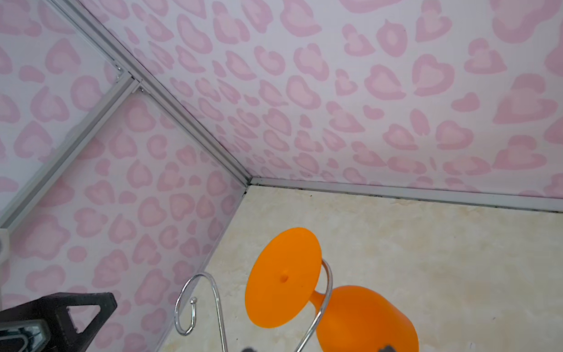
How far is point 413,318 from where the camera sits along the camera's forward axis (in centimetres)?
45.5

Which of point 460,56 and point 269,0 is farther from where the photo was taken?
point 269,0

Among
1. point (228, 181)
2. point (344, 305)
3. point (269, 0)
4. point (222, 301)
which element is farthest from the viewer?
point (228, 181)

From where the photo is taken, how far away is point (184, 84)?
2.439 feet

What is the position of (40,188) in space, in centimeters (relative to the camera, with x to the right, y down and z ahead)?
(-46.3, 2.4, 64.7)

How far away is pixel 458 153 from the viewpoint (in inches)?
18.95

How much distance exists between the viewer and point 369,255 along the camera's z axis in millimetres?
563

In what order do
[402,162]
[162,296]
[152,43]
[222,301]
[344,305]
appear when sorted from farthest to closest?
[162,296], [222,301], [152,43], [402,162], [344,305]

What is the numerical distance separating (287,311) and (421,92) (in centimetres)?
36.2

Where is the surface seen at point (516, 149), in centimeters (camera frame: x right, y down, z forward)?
(34.9, -3.7, 41.7)

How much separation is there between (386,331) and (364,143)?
0.374 m

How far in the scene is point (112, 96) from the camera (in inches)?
28.58

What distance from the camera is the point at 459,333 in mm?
407

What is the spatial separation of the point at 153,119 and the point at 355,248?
58.1 centimetres

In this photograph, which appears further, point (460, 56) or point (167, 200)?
point (167, 200)

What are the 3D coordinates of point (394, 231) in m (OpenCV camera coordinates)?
(0.218, 0.100, 0.560)

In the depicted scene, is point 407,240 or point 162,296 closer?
point 407,240

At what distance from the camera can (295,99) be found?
1.917ft

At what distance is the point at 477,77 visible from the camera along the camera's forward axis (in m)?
0.370

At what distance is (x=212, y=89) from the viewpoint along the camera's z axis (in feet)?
2.293

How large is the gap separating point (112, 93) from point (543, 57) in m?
0.779

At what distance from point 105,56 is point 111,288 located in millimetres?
499

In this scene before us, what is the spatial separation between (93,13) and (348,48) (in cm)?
55.7
